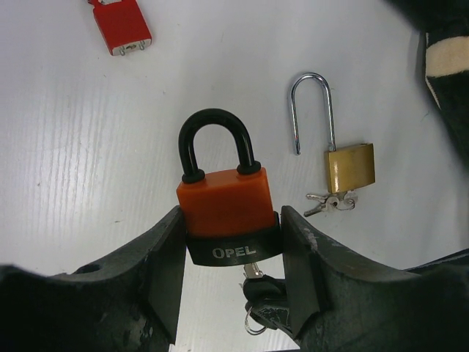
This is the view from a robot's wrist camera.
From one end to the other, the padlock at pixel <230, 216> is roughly 6.9 centimeters.
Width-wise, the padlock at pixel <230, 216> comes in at 4.0 centimeters.
